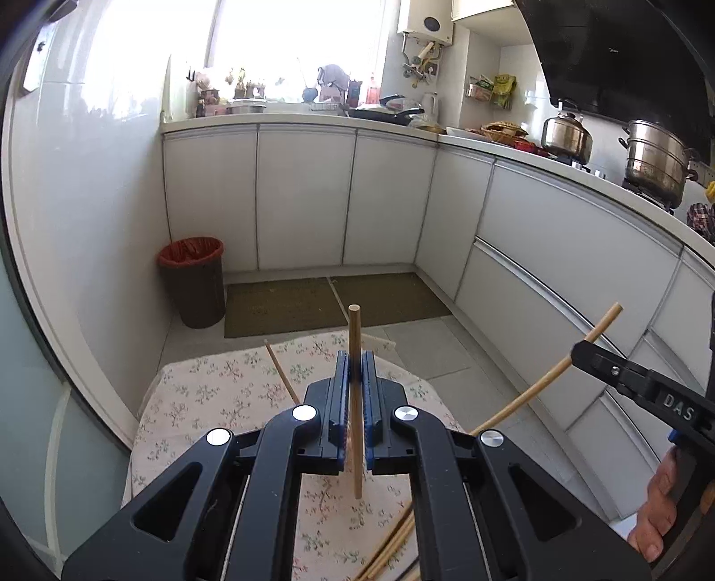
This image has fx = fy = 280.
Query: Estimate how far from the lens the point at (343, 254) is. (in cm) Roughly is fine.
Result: about 133 cm
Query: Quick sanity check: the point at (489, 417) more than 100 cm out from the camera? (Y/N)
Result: N
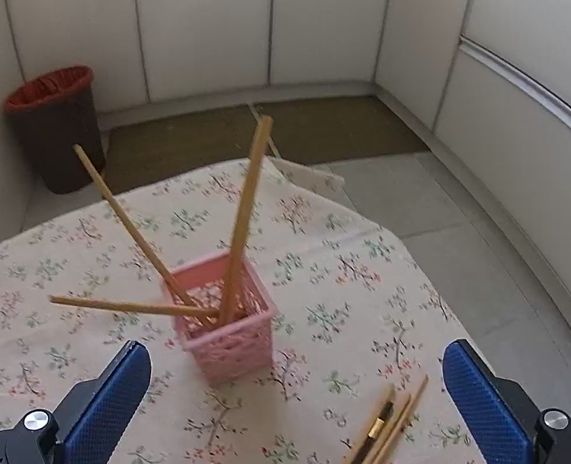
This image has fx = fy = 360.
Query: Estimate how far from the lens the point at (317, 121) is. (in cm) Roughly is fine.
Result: about 117 cm
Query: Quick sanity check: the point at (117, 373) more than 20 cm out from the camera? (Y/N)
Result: N
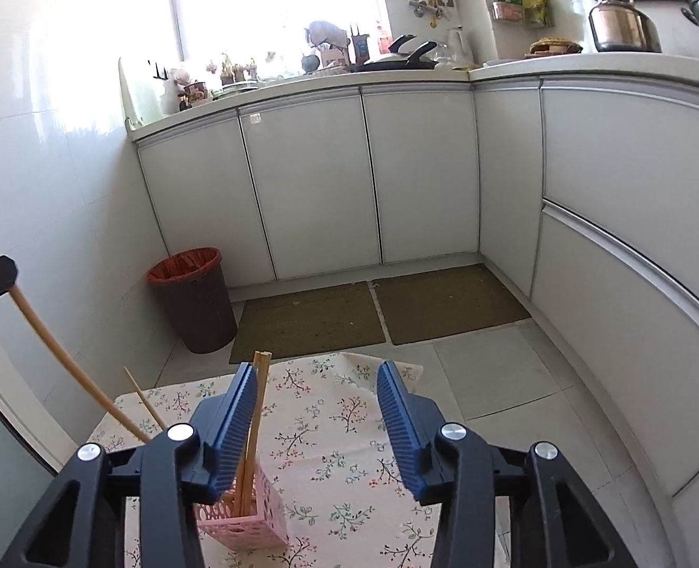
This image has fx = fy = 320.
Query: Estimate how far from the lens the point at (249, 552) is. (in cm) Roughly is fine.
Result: about 26 cm
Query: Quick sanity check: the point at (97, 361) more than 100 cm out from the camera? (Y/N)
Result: N
